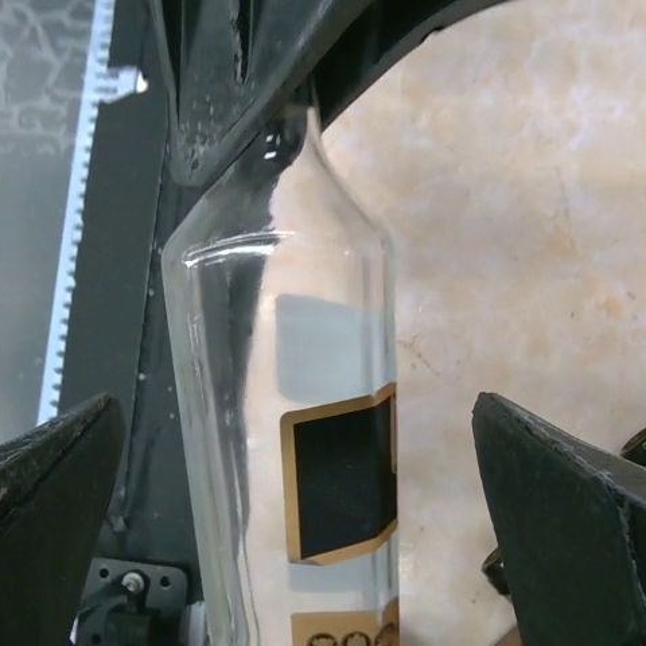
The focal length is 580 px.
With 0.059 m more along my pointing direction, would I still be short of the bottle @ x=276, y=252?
No.
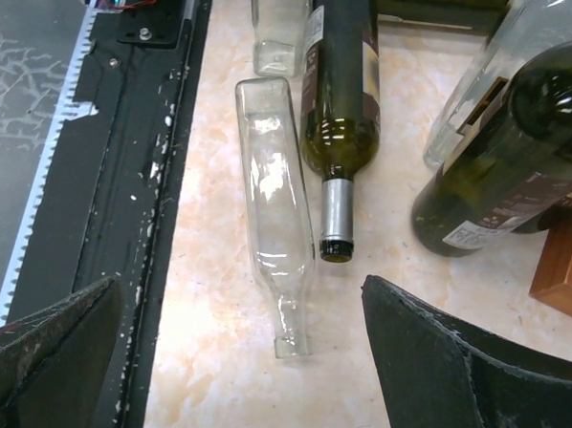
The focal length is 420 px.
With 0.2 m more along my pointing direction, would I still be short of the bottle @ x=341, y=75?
Yes.
